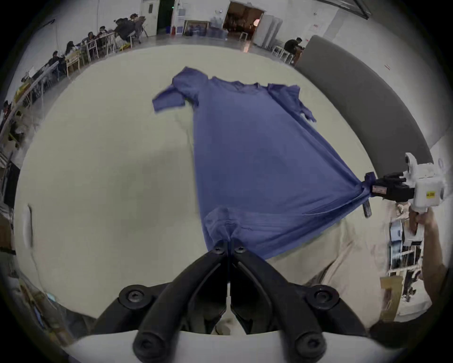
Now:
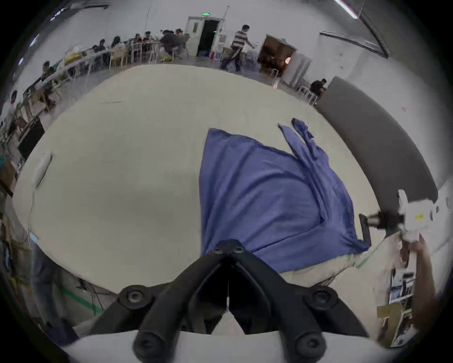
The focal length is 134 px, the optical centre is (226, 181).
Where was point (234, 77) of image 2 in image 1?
[200, 48]
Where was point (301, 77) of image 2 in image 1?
[273, 38]
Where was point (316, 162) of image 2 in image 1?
[307, 132]
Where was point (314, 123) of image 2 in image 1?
[296, 84]
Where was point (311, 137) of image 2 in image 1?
[298, 102]
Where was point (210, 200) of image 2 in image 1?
moved
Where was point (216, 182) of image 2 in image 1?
moved
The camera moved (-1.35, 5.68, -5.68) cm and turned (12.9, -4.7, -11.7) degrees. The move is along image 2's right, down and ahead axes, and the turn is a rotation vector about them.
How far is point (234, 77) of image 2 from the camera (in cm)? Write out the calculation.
Same point in image 1: (200, 48)
Lens distortion: too large to triangulate
Estimated depth ≈ 88.3 cm
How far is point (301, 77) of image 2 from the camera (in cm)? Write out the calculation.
Same point in image 1: (273, 38)
Lens distortion: too large to triangulate
Estimated depth ≈ 422.8 cm
